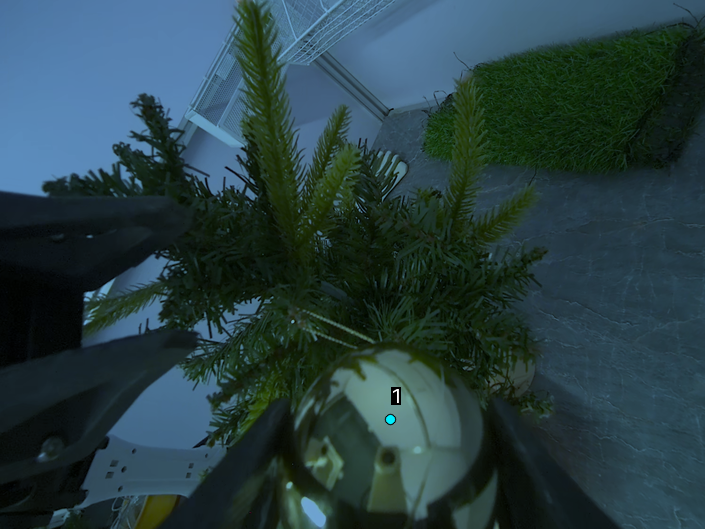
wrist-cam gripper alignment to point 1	Right 0.0in, up 0.8in
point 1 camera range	2.9in
